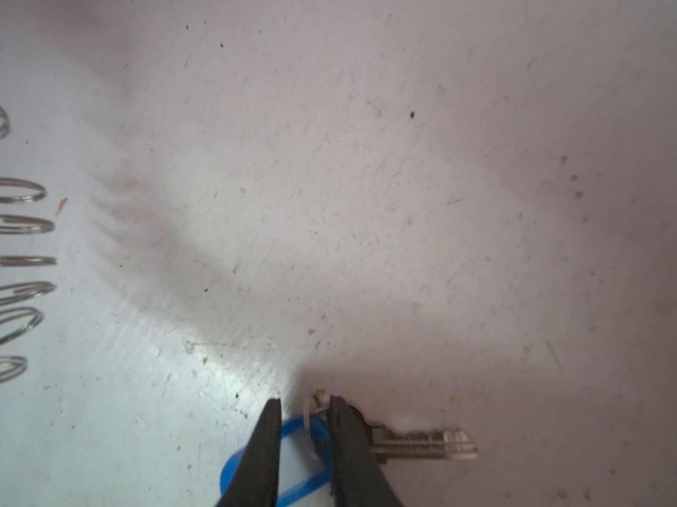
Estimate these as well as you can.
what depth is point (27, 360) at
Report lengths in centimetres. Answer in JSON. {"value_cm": 11.6}
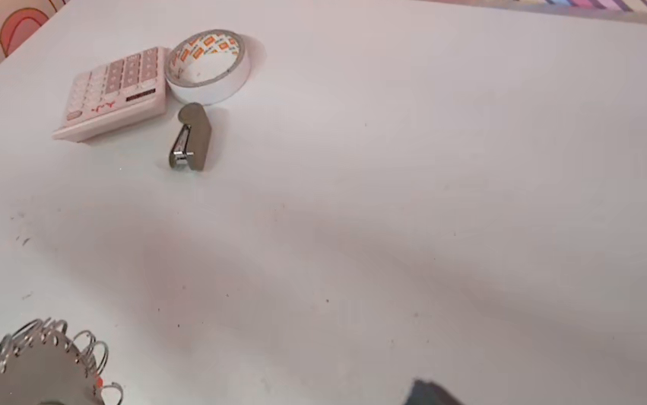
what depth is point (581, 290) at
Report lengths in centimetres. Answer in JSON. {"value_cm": 37.1}
